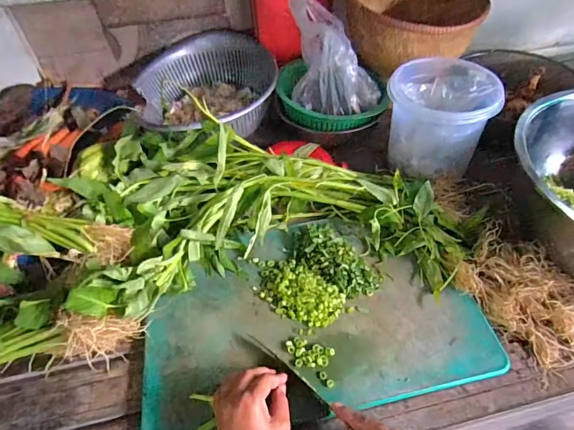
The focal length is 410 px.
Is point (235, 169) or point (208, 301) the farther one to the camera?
point (235, 169)

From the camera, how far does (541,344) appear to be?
0.503m

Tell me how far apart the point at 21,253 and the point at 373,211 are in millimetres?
509

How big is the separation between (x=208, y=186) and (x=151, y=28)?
445mm

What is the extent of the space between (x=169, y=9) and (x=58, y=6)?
8.16 inches

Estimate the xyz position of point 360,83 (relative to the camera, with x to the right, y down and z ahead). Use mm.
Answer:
(131, -231, 714)

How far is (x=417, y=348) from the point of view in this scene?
0.510 metres

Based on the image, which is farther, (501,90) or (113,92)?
(113,92)

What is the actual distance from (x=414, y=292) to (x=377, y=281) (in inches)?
2.09

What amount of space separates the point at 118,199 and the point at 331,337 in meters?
0.382

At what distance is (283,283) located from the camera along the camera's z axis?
565 millimetres

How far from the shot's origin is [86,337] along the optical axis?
0.460 m

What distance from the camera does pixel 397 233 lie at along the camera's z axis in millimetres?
609

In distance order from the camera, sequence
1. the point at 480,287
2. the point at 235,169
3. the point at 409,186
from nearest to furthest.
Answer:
1. the point at 480,287
2. the point at 409,186
3. the point at 235,169

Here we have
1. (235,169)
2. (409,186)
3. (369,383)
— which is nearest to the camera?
(369,383)

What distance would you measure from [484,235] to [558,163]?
21.8 centimetres

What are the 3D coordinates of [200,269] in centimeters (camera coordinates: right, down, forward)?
(-12.6, 8.2, 60.3)

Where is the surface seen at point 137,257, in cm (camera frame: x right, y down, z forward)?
(-21.3, 6.1, 59.1)

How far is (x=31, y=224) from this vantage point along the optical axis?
585 millimetres

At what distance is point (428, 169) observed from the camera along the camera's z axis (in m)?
0.691

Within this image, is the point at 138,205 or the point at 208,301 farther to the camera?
the point at 138,205

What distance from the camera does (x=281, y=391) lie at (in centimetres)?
46.1

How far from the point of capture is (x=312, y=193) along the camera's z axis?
0.660m
